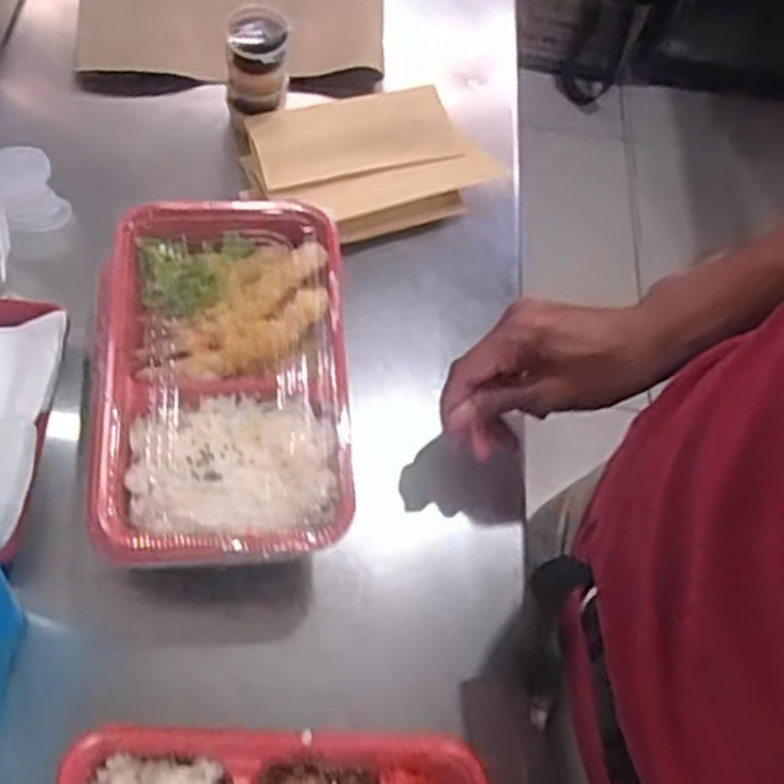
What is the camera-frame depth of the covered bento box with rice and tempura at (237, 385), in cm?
52.3
